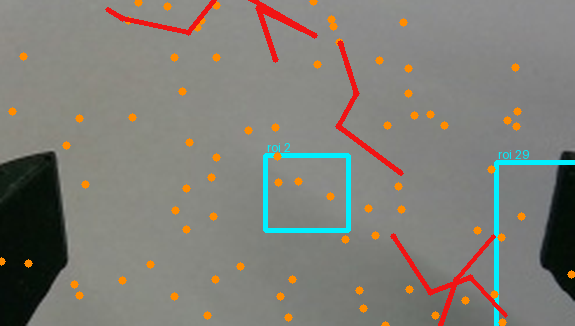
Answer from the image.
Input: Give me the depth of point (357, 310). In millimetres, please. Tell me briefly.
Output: Maybe 138 mm.
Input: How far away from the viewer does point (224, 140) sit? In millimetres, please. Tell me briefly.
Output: About 177 mm from the camera.
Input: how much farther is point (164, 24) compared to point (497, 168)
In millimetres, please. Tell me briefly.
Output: About 64 mm.
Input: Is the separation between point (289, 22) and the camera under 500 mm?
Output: Yes.
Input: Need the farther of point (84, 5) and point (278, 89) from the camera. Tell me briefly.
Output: Point (84, 5) is the more distant one.
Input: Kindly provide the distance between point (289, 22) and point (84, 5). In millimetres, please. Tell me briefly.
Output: roughly 106 mm
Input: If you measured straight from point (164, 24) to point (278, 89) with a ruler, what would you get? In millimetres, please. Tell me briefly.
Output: I'd say 70 mm.
